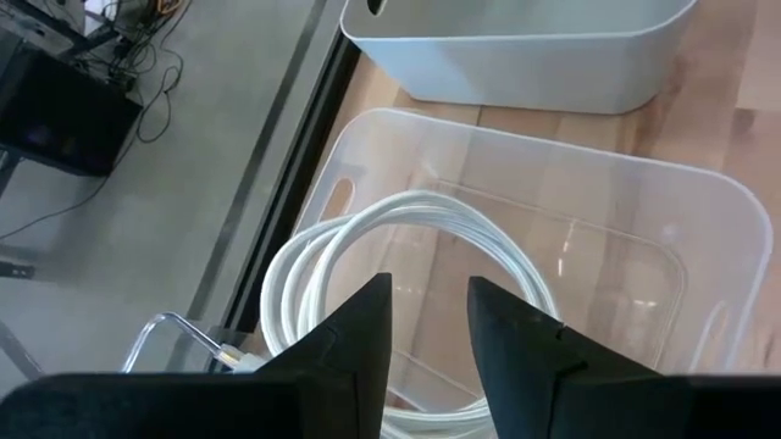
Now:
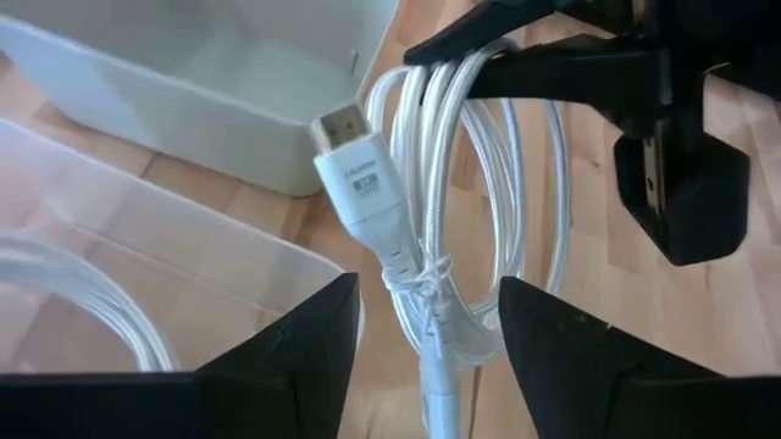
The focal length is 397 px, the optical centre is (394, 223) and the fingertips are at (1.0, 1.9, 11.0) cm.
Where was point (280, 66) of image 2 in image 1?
out of view
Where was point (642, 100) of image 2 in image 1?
out of view
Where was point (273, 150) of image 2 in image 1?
[599, 68]
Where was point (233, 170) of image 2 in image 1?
[551, 103]
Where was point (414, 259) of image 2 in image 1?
out of view
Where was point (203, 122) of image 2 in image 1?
[526, 66]
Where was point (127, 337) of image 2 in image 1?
[503, 262]
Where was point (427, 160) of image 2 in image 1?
out of view
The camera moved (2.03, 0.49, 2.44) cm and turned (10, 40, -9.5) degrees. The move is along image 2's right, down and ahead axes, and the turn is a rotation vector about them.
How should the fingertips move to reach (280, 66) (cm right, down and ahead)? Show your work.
Same point in image 1: out of view, so can't triangulate
Depth by eye ≈ 30.2 cm
Right of the camera = (x - centre x) × depth / focal length = (280 - 394) × 30.2 / 397 = -8.7 cm
Down from the camera = (y - centre y) × depth / focal length = (66 - 223) × 30.2 / 397 = -11.9 cm
From the fingertips = (right, down, depth) - fingertips = (-8.7, -11.9, 30.2) - (1.0, 1.9, 11.0) = (-9.7, -13.8, 19.2) cm
Between the fingers? no
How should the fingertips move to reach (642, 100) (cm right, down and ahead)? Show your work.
Same point in image 1: out of view, so can't triangulate
Depth by eye ≈ 12.7 cm
Right of the camera ≈ 8.1 cm
Down from the camera ≈ -4.0 cm
From the fingertips = (right, down, depth) - fingertips = (8.1, -4.0, 12.7) - (1.0, 1.9, 11.0) = (7.1, -5.9, 1.7) cm
Between the fingers? no
